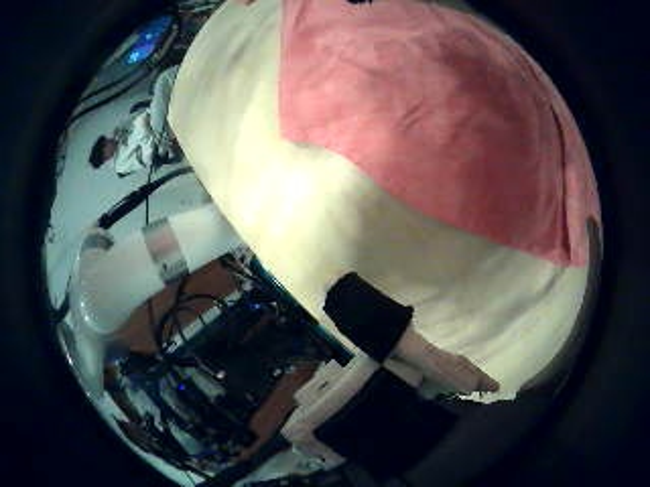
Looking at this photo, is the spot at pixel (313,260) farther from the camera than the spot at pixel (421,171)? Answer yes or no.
Yes.
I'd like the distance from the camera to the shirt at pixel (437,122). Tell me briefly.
55 mm, roughly.
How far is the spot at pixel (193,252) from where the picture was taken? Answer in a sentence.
Its depth is about 178 mm.
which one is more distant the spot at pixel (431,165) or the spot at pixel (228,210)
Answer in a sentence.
The spot at pixel (228,210) is more distant.
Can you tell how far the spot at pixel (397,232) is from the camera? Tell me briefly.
Roughly 94 mm.
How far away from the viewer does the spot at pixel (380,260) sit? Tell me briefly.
Around 109 mm.
